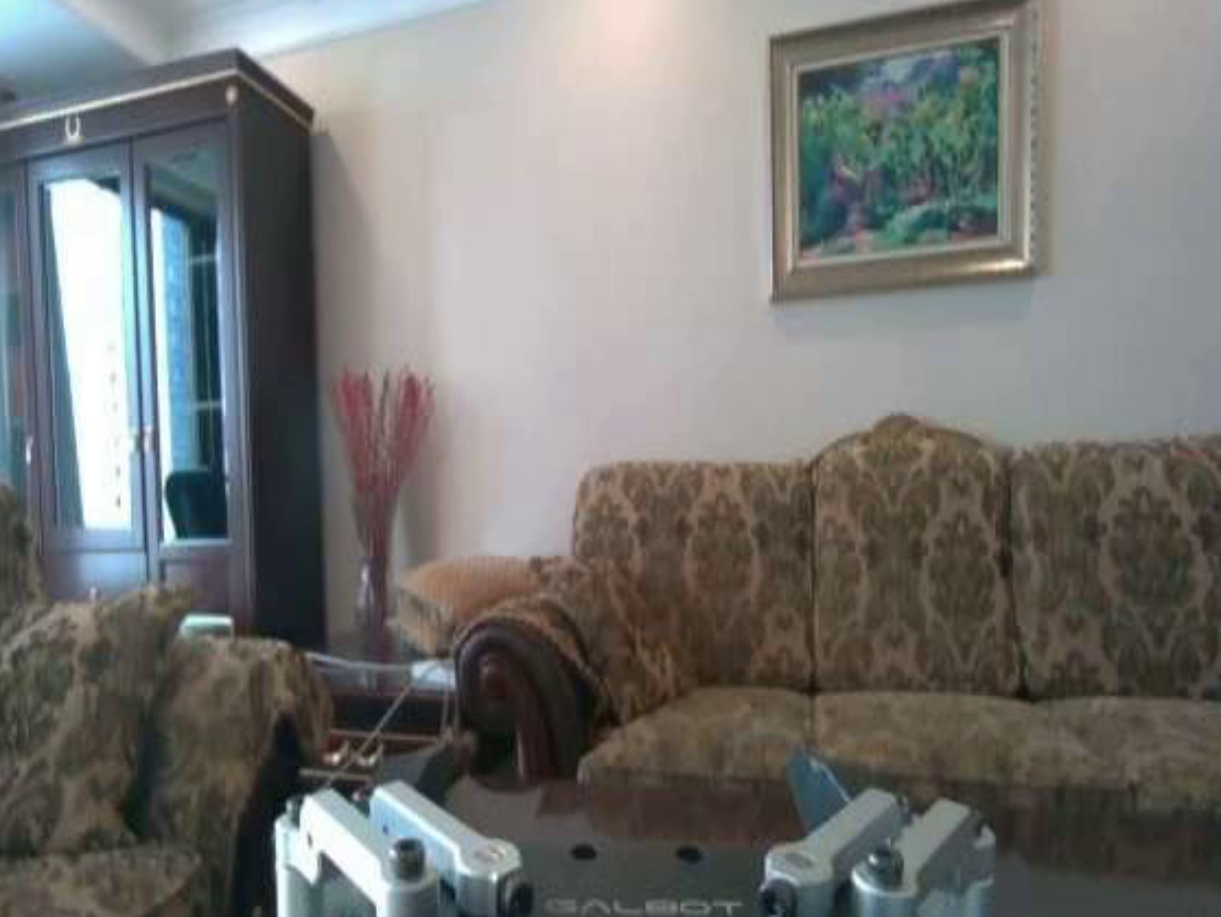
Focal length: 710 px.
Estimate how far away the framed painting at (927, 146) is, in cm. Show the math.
Real size: about 80.2 cm
Opposite edges: (774, 148), (1039, 146)
Apparent size = sqrt((1039 - 774)^2 + (148 - 146)^2) = 265 px
Distance = focal length * real size / apparent size = 710 * 80.2 / 265 = 214.9 cm
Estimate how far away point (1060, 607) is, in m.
1.884
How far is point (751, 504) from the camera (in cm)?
216.5
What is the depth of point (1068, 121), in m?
2.180
